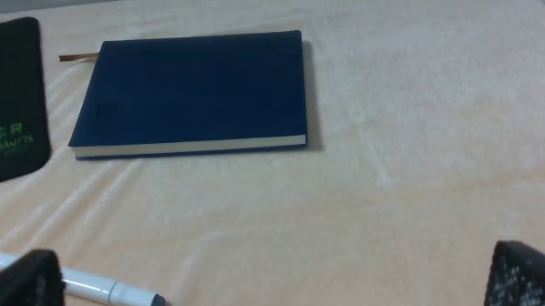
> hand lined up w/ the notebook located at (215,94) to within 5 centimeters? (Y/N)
N
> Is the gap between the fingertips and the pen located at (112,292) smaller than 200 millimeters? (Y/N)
N
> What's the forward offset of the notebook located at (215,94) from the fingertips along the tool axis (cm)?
Estimated 40.1 centimeters.
